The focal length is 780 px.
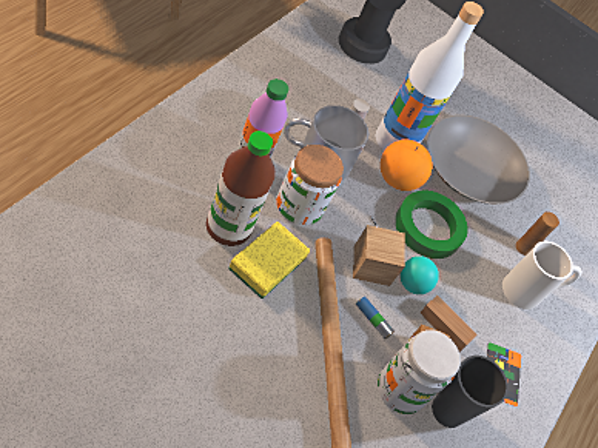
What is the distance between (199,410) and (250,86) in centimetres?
56.7

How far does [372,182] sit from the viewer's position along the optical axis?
125.9 cm

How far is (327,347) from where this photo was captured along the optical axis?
41.24 inches

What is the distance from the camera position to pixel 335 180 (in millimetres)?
1094

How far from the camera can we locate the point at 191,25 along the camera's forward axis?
2.25 m

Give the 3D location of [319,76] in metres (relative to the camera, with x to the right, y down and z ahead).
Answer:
(0.037, -0.262, 1.362)

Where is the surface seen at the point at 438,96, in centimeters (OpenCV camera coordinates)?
(21.5, -19.7, 118.2)

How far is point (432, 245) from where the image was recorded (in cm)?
118.9

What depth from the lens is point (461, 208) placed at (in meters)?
1.28

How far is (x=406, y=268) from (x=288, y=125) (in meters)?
0.29

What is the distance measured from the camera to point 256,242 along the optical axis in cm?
110.3

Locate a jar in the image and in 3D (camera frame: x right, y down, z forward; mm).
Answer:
[310, 183], at (16, -56, 1089)

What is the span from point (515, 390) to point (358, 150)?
420mm

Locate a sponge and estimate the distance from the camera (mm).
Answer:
(268, 259), 1093 mm

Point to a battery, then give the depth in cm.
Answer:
(375, 317), 109.8 cm

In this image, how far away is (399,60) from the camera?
4.742ft

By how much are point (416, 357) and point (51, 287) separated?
473 mm
